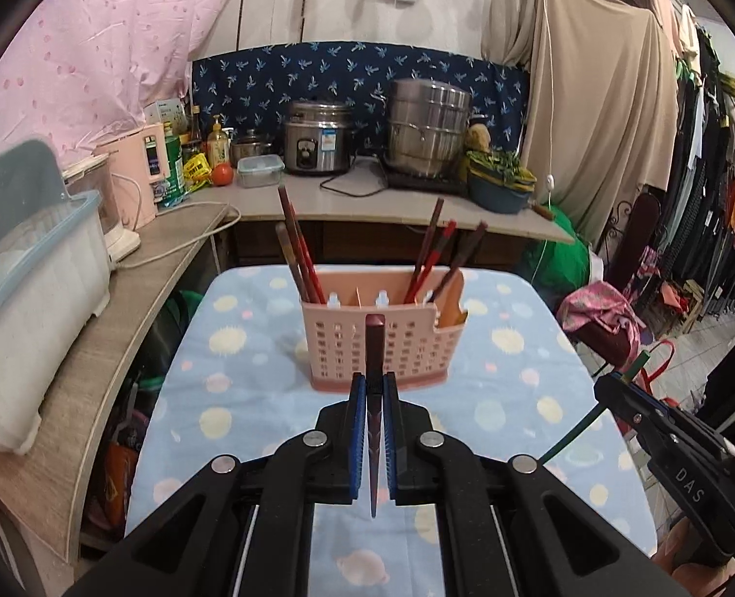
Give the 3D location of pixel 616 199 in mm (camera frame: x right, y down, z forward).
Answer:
(1222, -495, 1033)

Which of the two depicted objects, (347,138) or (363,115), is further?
(363,115)

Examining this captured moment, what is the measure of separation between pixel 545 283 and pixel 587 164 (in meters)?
0.660

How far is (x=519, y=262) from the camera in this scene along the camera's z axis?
1.057m

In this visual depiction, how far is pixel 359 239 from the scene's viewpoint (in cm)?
88.1

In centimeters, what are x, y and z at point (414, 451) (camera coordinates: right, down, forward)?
(1.3, 4.4, 7.8)

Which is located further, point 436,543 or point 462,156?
point 462,156

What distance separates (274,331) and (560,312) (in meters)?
1.027

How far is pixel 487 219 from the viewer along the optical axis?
816mm

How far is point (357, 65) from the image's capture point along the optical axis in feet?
3.012

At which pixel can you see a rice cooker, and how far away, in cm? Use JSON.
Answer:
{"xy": [317, 138], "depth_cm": 86.1}

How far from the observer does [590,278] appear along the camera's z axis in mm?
983

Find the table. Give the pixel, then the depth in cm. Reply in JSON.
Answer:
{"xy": [509, 386], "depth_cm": 38.8}

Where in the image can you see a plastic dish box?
(37, 260)

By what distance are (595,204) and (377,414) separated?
1.562 m

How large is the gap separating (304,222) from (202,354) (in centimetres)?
53.3

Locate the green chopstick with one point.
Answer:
(580,430)

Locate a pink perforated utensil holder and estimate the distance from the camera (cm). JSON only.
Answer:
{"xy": [409, 337], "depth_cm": 32.4}

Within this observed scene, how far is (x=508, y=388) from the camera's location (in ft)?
1.267

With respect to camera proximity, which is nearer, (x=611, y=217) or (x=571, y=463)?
(x=571, y=463)

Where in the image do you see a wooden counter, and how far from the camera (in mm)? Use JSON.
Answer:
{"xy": [144, 289], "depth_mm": 405}

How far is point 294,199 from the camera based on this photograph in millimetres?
789

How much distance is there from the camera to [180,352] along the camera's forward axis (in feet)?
1.312
